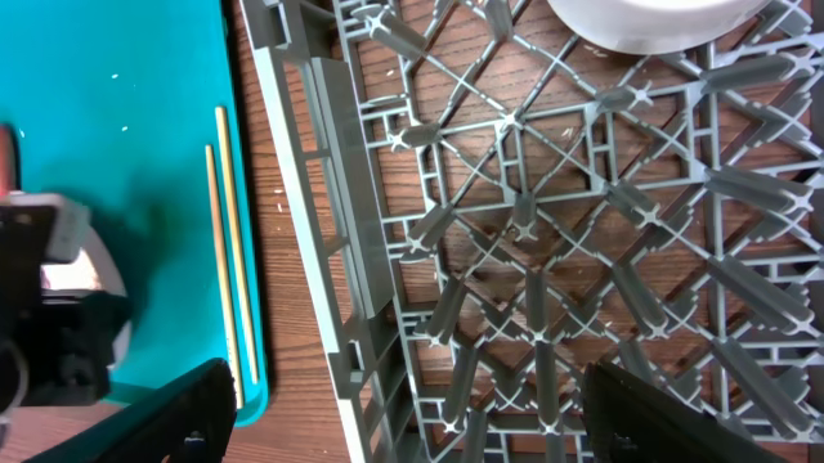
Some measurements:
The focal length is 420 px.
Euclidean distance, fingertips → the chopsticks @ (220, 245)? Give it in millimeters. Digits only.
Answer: 300
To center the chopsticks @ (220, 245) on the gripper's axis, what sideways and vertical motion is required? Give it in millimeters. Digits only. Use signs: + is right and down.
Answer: [-159, 86]
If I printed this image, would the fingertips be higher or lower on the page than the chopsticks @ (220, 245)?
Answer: lower
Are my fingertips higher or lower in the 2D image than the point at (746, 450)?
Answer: higher
